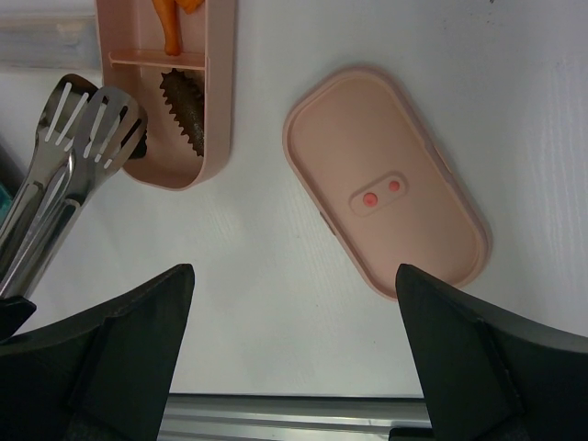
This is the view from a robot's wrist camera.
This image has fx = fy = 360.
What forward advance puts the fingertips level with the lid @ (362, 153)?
Around 5.3 in to go.

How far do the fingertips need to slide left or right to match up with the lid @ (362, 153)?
Maybe 2.0 in to the right.

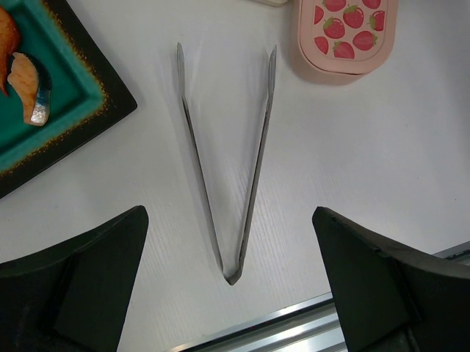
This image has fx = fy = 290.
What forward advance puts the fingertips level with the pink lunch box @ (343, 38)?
Around 9.1 in to go.

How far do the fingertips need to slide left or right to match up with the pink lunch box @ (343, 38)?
Maybe 4.5 in to the right.

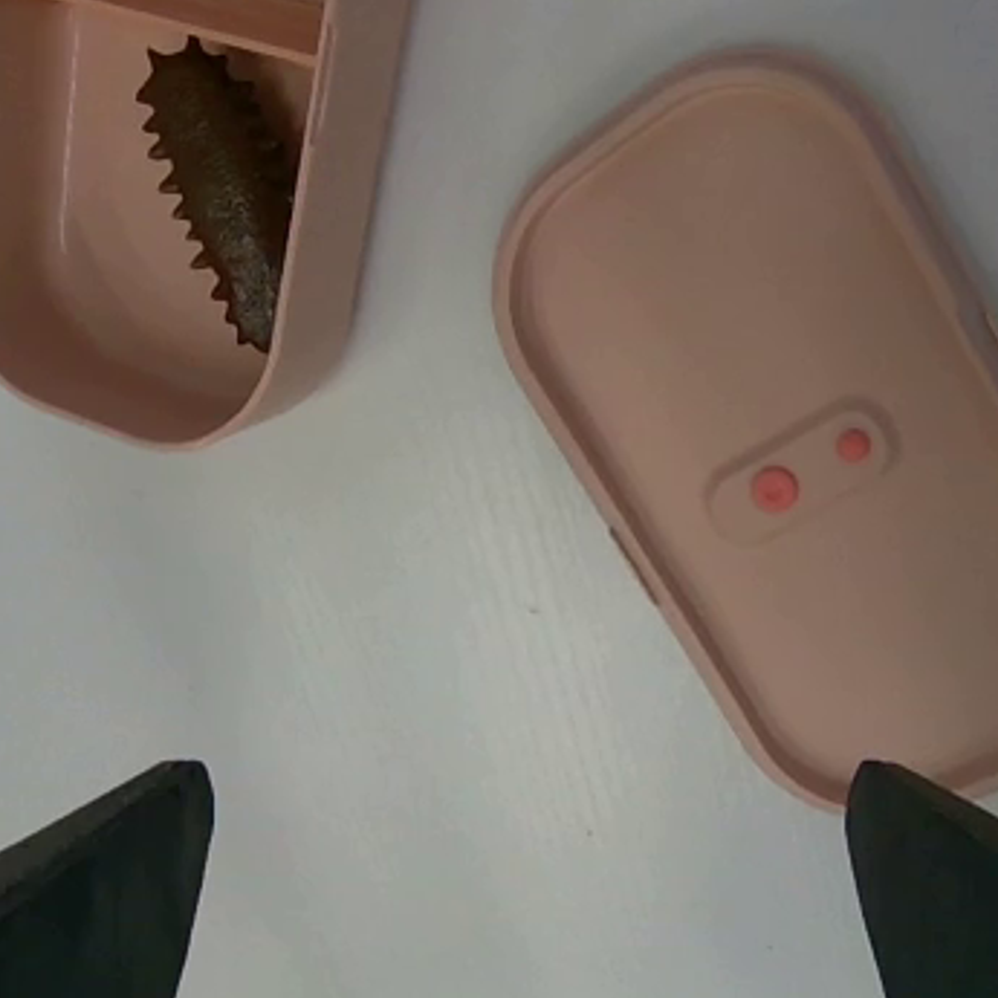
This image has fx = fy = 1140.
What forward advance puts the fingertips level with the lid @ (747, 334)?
Around 5.6 in to go.

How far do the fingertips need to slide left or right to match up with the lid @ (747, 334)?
Maybe 2.0 in to the right.

